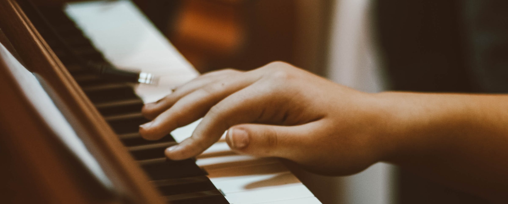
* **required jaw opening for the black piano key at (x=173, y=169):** 0.5 inches
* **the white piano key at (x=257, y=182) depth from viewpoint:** 17.6 inches
